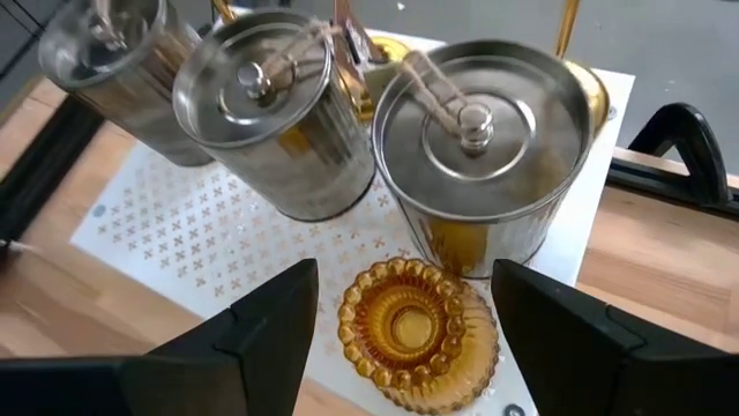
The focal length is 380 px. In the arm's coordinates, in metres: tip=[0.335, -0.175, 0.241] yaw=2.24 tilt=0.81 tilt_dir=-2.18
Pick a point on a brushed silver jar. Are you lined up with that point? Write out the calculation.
Brushed silver jar: pixel (480, 180)
Where the gripper would land if lowered vertically: (440, 303)
Offset right in the picture ≈ 0.022 m
Offset up in the picture ≈ 0.034 m
Picture right, in the arm's axes = (cos(yaw), sin(yaw)) = (cos(2.24), sin(2.24)) = (-0.620, 0.784)
Picture up, in the arm's axes = (-sin(yaw), cos(yaw)) = (-0.784, -0.620)
Move = offset right × picture right + offset up × picture up = 0.022 × (-0.620, 0.784) + 0.034 × (-0.784, -0.620) = (-0.040, -0.004) m
Goal = tip + move = (0.335, -0.175) + (-0.040, -0.004) = (0.295, -0.179) m
Length of the move = √((-0.040)² + (-0.004)²) = 0.040 m
Lined up (within 0.02 m)? 0.040 ≥ 0.02, so no
